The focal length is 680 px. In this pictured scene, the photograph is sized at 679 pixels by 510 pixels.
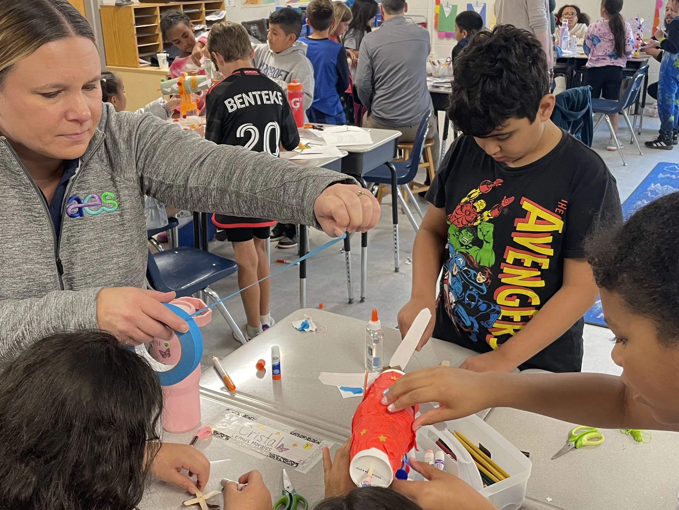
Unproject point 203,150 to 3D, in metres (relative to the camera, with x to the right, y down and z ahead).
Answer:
(-0.26, -0.20, 1.33)

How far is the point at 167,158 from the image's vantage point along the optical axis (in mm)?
1318

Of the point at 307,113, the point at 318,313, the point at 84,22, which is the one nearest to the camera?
the point at 84,22

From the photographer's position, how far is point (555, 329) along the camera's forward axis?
1543 mm

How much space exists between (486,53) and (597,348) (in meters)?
2.09

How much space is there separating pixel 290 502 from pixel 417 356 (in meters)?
0.56

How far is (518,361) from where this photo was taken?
1.52 meters

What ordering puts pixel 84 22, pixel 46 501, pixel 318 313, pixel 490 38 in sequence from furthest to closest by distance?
pixel 318 313 > pixel 490 38 > pixel 84 22 > pixel 46 501

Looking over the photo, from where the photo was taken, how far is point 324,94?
470cm

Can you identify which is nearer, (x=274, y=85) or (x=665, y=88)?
(x=274, y=85)

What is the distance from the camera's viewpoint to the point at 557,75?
6601 millimetres

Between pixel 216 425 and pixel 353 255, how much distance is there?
3.04 m

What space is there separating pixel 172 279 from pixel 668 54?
6020 mm

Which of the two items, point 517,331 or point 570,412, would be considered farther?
point 517,331

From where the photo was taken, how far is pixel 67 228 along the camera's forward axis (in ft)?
4.00

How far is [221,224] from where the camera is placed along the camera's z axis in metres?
3.14

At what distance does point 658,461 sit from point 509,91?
0.81 meters

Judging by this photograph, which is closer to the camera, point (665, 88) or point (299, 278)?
point (299, 278)

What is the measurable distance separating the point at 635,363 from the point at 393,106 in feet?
13.6

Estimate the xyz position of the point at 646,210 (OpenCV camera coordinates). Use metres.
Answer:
(0.39, -0.06, 0.86)

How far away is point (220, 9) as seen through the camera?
6.52 m

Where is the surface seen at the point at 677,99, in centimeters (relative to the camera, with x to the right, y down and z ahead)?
(342, -158, 678)

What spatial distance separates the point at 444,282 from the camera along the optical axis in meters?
1.82
